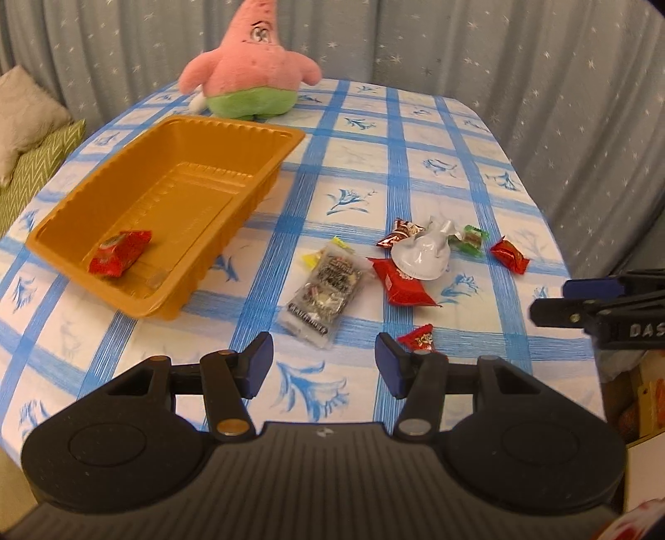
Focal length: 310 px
From the camera's viewpoint, the farther of the white pouch and the green candy at (471,240) is the green candy.
The distance of the table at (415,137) from the silver-black packet at (322,290) is about 36.3 centimeters.
The range from the camera to the red wrapper is 24.4 centimeters.
The real-world distance between the red wrapper at (401,283) and the small red candy at (417,337) is approximately 4.6 centimeters.
